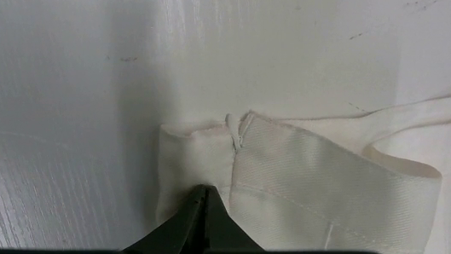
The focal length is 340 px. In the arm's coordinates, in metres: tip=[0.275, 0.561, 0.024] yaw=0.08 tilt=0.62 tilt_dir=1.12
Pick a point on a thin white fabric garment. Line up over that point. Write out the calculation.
Thin white fabric garment: pixel (357, 183)
Going straight down, the gripper lands at: (204, 189)
Error right in the picture ≈ 0.062 m
Error up in the picture ≈ 0.005 m
Picture right, in the arm's axes = (cos(yaw), sin(yaw)) = (cos(0.08), sin(0.08)) = (0.997, 0.080)
Picture up, in the arm's axes = (-sin(yaw), cos(yaw)) = (-0.080, 0.997)
Move = error right × picture right + error up × picture up = 0.062 × (0.997, 0.080) + 0.005 × (-0.080, 0.997) = (0.061, 0.010) m
Goal = tip + move = (0.275, 0.561) + (0.061, 0.010) = (0.336, 0.571) m
Length of the move = √(0.061² + 0.010²) = 0.062 m
Already lined up (within 0.02 m)? 0.062 ≥ 0.02, so no
